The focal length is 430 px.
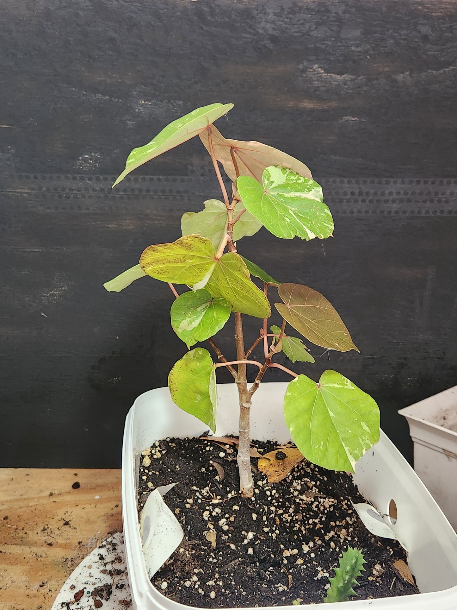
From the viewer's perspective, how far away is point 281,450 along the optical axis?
76cm

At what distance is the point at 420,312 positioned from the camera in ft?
3.27

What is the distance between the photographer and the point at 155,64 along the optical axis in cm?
83

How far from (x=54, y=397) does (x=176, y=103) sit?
2.35 feet

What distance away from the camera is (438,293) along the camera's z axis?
3.22 feet

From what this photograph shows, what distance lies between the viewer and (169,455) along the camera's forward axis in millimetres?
746

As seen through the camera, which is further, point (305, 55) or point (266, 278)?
point (305, 55)

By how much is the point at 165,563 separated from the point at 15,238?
2.30ft

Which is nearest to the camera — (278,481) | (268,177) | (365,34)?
(268,177)

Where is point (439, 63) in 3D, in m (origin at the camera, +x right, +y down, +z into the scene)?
(0.41, -0.47, 0.84)

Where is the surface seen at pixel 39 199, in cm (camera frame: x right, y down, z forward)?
(-39, -22, 89)

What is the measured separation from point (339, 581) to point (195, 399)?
0.88ft

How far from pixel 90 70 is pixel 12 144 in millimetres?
213

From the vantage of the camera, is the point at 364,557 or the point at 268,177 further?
the point at 364,557

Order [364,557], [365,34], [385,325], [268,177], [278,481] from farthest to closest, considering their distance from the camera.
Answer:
[385,325]
[365,34]
[278,481]
[364,557]
[268,177]

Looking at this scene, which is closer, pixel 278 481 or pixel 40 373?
pixel 278 481

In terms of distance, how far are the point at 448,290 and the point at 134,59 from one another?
0.83 metres

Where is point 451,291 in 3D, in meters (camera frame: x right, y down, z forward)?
(0.51, -0.03, 0.98)

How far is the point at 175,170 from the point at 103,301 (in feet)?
1.08

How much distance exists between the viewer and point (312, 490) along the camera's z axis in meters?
0.69

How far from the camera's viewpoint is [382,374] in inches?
41.0

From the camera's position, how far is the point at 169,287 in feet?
3.18

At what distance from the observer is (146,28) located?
810mm
